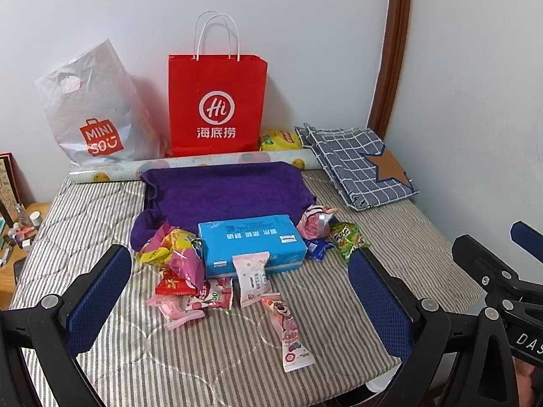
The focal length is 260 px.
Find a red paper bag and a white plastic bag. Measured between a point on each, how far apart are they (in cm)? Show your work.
Red paper bag: at (217, 93), depth ~ 58.2 cm
White plastic bag: at (95, 112), depth ~ 49.0 cm
Offset across the image ~ 26.6 cm
Depth offset = 58.2 - 49.0 = 9.2 cm
Distance = sqrt(offset across the image**2 + depth offset**2) = sqrt(26.6**2 + 9.2**2) = 28.1 cm
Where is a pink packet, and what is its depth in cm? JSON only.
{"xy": [250, 266], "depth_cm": 34.3}
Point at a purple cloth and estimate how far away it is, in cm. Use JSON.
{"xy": [189, 195], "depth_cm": 54.9}
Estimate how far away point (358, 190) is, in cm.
55.8
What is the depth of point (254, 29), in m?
0.61
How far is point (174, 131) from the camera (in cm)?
61.4
